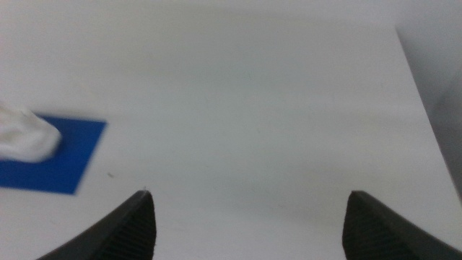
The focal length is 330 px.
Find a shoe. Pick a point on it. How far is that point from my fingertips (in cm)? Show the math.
Where the fingertips would meet: pixel (246, 219), depth ~ 11.9 cm
Shoe: pixel (26, 137), depth ~ 35.0 cm
Forward = object depth - fingertip depth = 35.0 - 11.9 = 23.1 cm
Right of the fingertips ~ -22.1 cm
Down from the fingertips ~ -2.6 cm
Total distance = sqrt(forward**2 + right**2 + down**2) = sqrt(23.1**2 + (-22.1)**2 + (-2.6)**2) = 32.1 cm
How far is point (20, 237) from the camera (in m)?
0.300
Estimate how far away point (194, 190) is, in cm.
34.5
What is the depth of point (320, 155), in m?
0.385
